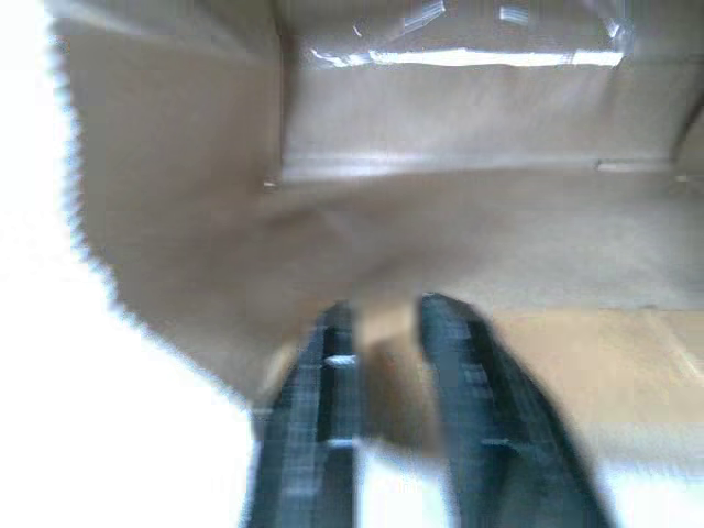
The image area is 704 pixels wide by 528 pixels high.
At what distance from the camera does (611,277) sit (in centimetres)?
14.9

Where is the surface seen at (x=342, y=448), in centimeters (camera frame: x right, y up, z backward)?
(-0.1, -2.7, -6.2)

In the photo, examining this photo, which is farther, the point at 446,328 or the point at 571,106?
the point at 571,106

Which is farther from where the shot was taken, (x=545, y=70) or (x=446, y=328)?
(x=545, y=70)

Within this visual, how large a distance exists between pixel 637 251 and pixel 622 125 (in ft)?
0.299

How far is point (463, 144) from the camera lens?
0.732ft

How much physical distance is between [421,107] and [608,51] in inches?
3.89

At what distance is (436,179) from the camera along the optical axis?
0.222m

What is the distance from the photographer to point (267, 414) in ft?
0.255

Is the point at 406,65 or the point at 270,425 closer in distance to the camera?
the point at 270,425

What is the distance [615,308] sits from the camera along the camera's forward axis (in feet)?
0.445

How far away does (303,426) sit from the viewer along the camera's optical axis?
0.065 meters

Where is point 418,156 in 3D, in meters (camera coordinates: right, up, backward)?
(0.037, 0.056, -0.225)

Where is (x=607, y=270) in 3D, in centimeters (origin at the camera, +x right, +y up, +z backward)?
(9.2, -0.2, -15.2)

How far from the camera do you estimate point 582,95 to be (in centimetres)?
21.6

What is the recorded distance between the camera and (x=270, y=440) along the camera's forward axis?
0.066m

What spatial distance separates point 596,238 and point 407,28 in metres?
0.132

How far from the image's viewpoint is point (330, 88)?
21.1 centimetres

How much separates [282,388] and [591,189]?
19.4 cm

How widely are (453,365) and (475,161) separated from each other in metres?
0.174
